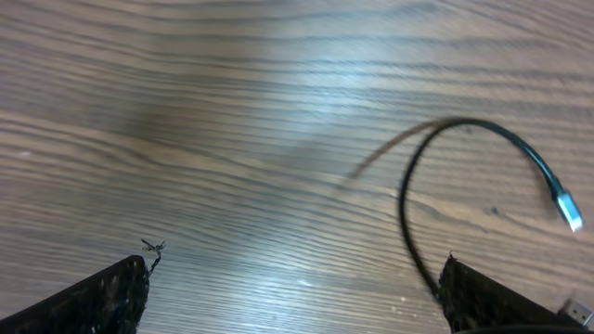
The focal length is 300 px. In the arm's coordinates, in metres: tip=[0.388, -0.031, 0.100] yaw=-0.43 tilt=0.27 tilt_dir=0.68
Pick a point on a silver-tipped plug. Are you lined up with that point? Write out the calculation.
Silver-tipped plug: at (566, 204)
Going straight down, the gripper lands at: (276, 183)
Gap right in the image ≈ 0.222 m
Gap up in the image ≈ -0.020 m
Image right, in the arm's axes = (cos(yaw), sin(yaw)) = (cos(-0.43), sin(-0.43)) = (0.909, -0.417)
Image up, in the arm's axes = (-sin(yaw), cos(yaw)) = (0.417, 0.909)
Move = gap right × image right + gap up × image up = 0.222 × (0.909, -0.417) + (-0.020) × (0.417, 0.909) = (0.193, -0.111) m
Goal = tip + move = (0.388, -0.031) + (0.193, -0.111) = (0.581, -0.142) m
Distance to move = √(0.193² + (-0.111)²) = 0.223 m
Lined up (within 0.02 m)? 0.223 ≥ 0.02, so no
